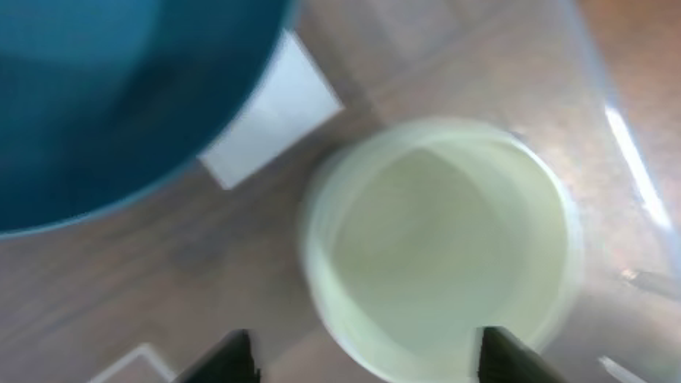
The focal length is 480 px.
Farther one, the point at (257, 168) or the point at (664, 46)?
The point at (664, 46)
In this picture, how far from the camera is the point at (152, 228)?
Roughly 23.5cm
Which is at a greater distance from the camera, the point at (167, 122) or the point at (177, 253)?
The point at (177, 253)
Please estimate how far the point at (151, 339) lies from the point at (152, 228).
Roughly 5.6cm
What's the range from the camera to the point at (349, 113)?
Roughly 25.0cm
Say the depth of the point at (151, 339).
Roughly 24.2cm
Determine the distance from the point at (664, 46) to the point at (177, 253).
Roughly 32.1cm
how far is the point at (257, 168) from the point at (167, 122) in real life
Roughly 6.5cm
